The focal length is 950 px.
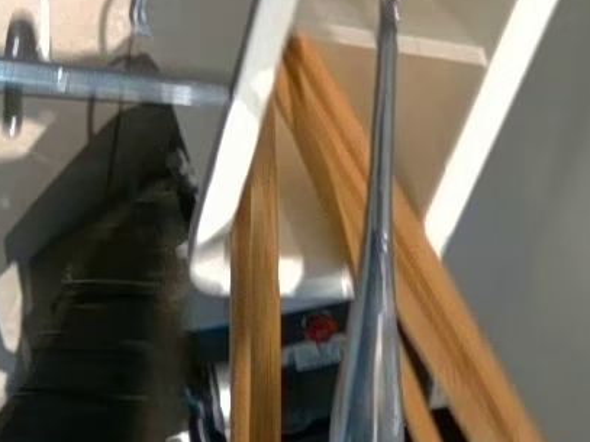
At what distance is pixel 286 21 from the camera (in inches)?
8.96

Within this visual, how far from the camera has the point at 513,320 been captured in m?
0.286

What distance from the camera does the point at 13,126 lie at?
82.2cm

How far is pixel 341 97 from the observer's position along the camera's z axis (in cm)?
29.6

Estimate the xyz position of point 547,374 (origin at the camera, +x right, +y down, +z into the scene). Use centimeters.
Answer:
(7.4, 4.5, 27.2)

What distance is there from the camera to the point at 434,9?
269mm

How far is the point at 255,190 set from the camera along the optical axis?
25.8cm

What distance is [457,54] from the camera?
25.7 centimetres

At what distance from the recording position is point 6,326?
976 millimetres

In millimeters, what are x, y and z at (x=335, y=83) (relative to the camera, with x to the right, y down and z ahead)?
(13, -43, 297)

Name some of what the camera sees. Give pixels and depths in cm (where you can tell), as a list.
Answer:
- spoon [371,374]
- chopsticks [426,300]: 27.5 cm
